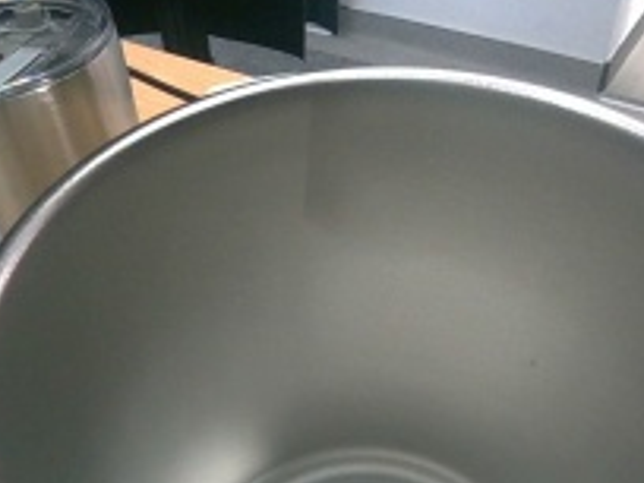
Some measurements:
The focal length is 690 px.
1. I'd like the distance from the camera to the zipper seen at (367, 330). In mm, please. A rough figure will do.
I can't spot any zipper.
